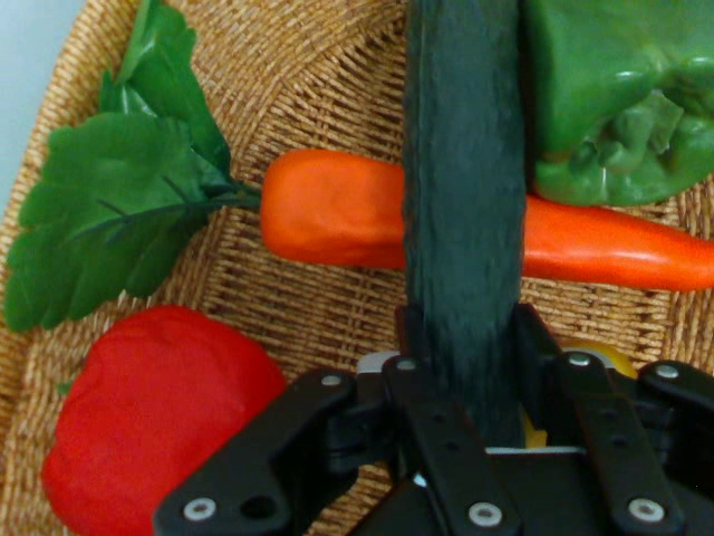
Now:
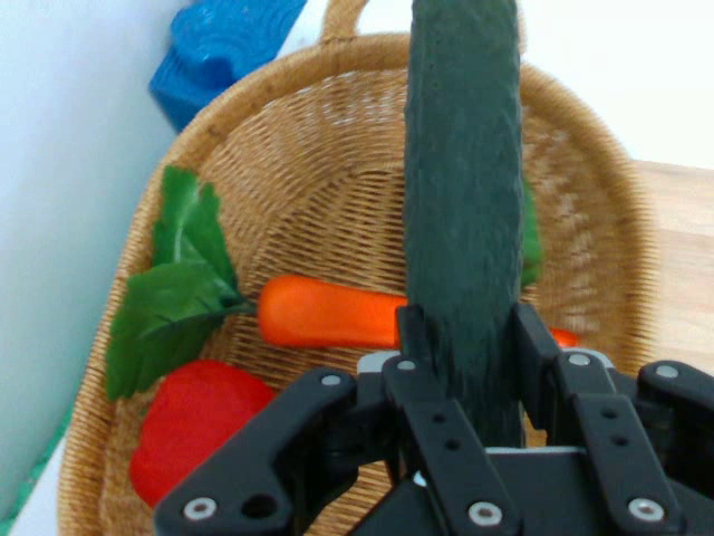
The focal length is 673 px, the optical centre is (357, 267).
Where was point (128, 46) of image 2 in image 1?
out of view
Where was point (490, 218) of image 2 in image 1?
moved
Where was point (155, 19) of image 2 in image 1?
out of view
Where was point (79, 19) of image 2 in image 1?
out of view
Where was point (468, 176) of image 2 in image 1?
moved
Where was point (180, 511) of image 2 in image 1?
on the gripper
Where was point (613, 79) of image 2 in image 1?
out of view
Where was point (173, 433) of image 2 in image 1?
[111, 428]
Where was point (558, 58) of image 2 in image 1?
out of view
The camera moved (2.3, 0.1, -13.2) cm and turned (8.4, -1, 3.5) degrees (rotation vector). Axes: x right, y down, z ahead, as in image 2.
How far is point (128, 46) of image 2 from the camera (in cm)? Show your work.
In image 1: out of view, so can't triangulate
Depth ≈ 52.0 cm
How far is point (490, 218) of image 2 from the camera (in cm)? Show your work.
In image 1: it moved, so can't triangulate
Depth ≈ 16.5 cm
